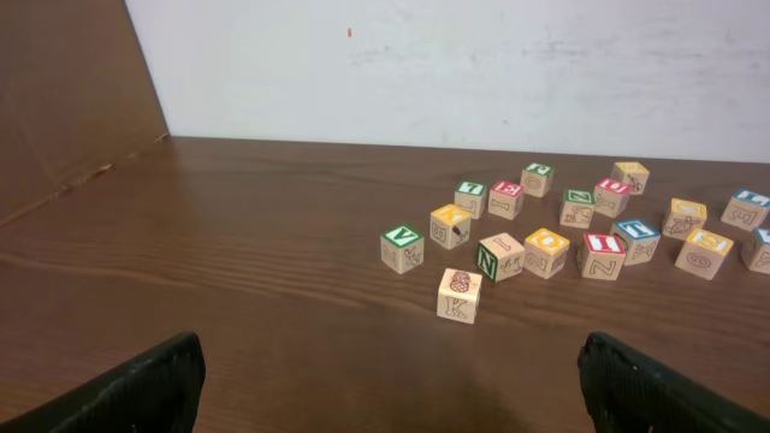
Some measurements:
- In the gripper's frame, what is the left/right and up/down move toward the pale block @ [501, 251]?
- right: 0.10 m; down: 0.11 m
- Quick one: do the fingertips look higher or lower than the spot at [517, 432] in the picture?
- higher
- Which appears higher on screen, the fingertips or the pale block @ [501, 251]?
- the pale block @ [501, 251]
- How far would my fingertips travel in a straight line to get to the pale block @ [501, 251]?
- ~0.27 m
